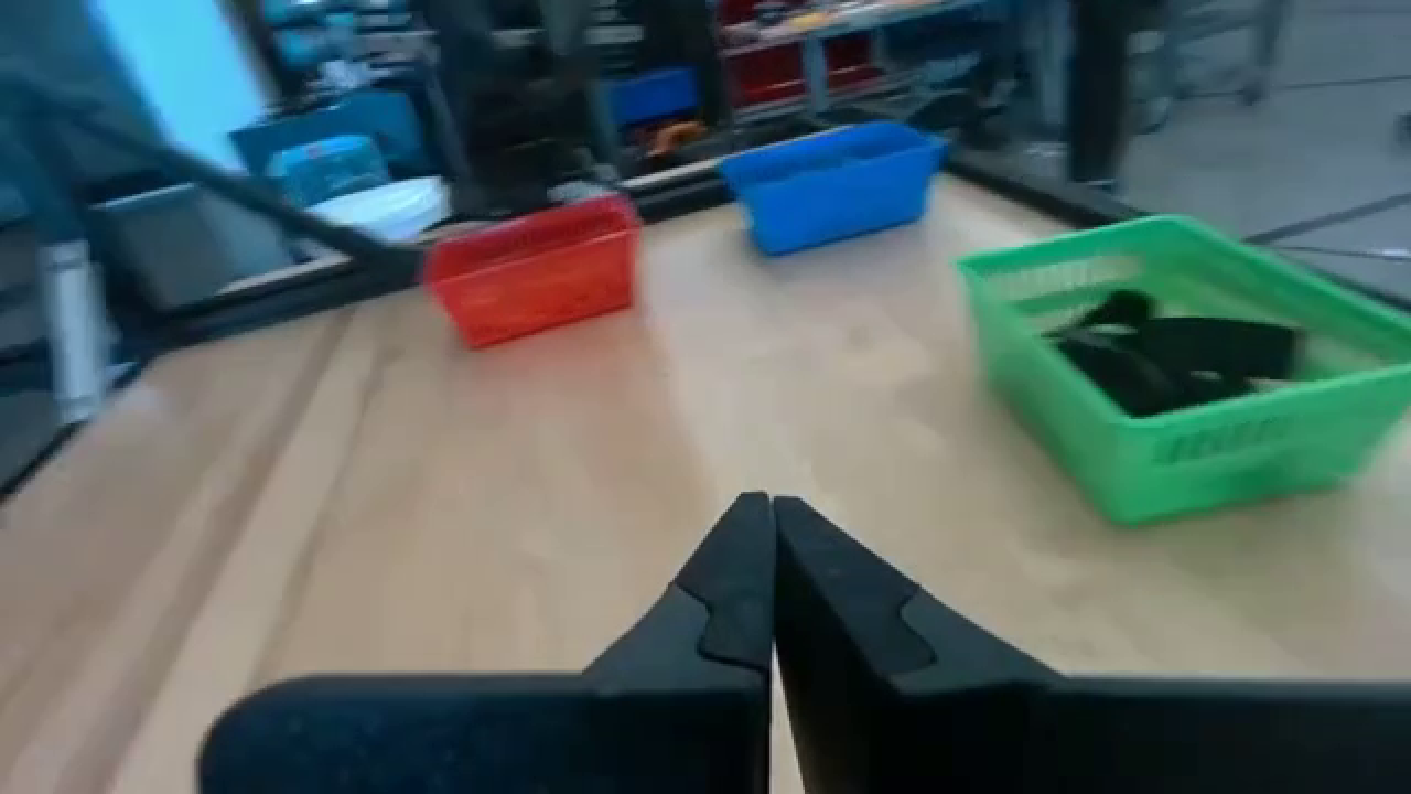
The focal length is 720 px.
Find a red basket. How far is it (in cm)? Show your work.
Position in the image: (536, 274)
Endpoints: (439, 299), (636, 245)
Size in pixels = √((636 − 439)² + (299 − 245)²) = 204 px
True size ≈ 13.8 cm
Distance = focal length × true size ÷ size in pixels = 720 × 13.8 ÷ 204 = 48.7 cm
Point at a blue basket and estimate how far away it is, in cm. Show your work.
Position in the image: (834, 186)
Endpoints: (746, 208), (941, 159)
Size in pixels = √((941 − 746)² + (208 − 159)²) = 201 px
True size ≈ 15.1 cm
Distance = focal length × true size ÷ size in pixels = 720 × 15.1 ÷ 201 = 54.1 cm
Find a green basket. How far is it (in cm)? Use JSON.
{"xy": [1275, 442], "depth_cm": 24.0}
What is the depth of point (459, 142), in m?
0.598
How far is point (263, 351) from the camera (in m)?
0.592
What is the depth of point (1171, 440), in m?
0.235
